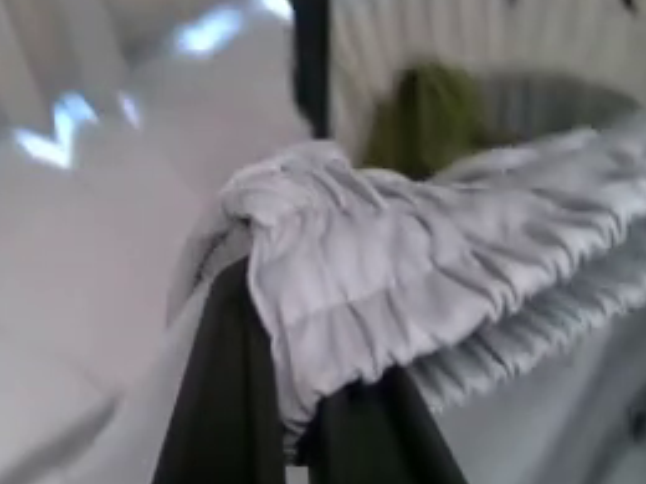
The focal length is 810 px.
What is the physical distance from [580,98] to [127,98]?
2.838 ft

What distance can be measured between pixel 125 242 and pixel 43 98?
1.094 feet

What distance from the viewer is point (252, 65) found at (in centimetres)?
166.1

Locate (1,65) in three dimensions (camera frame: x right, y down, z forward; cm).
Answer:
(-57.2, -31.6, 139.8)

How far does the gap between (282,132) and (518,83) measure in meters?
0.51

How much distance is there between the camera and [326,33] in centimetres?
82.0

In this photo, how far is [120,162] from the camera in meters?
1.50

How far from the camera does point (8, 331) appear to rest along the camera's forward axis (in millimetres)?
1267

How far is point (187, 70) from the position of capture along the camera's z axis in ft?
5.43

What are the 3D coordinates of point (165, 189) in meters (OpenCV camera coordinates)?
(-0.287, -0.094, 1.454)

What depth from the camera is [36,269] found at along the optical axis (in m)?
1.34

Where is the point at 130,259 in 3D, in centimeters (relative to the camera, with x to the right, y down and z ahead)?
(-32.9, 3.0, 135.6)

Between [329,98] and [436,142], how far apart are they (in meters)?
0.14

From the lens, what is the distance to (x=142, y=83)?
163.7 centimetres

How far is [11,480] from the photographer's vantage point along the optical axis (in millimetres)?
1104

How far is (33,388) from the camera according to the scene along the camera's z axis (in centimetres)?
120.1
